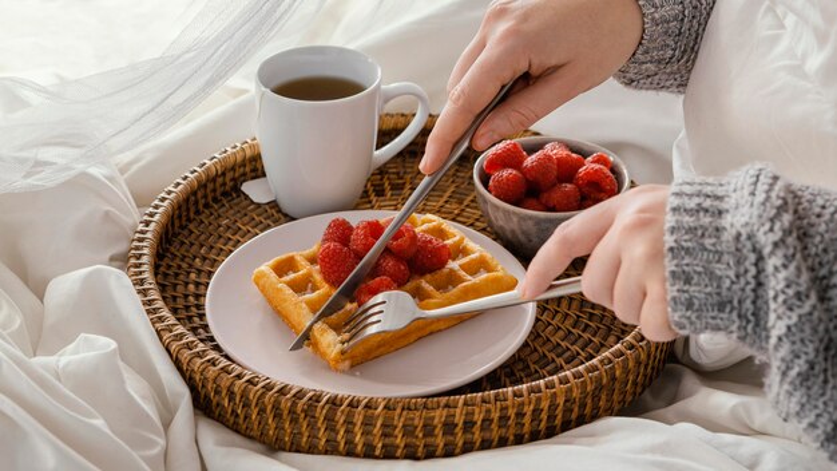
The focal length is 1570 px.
What depth does the camera see the point at (72,363) at?
=> 36.0 inches
How much distance separates the camera from the woven wicker tray @ (345,424)?
=> 35.8 inches
How far from the camera would you say the silver knife @ (397,222) is?
=> 39.0 inches
Tell me the distance from the camera to the white round plate @ (372,376).
=> 37.7 inches
Tell me the distance from the camera to the waffle @ (427,289).
=> 39.6 inches
